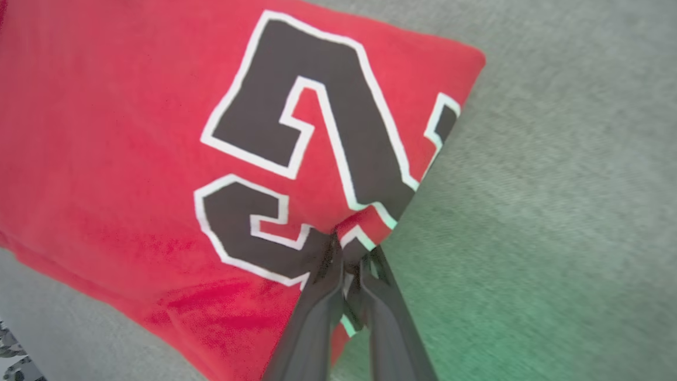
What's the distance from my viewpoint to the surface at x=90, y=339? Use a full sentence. The distance between the lens and the surface at x=90, y=339 is 14.0 cm.
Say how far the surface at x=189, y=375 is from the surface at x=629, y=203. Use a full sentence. The estimated distance from the surface at x=629, y=203 to the surface at x=189, y=375 is 18.0 cm.
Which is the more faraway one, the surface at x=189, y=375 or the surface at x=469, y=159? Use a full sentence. Between the surface at x=189, y=375 and the surface at x=469, y=159, the object deeper in the scene is the surface at x=189, y=375.
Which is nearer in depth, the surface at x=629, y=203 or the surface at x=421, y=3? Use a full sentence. Between the surface at x=421, y=3 and the surface at x=629, y=203, the nearer to the camera turns out to be the surface at x=629, y=203.
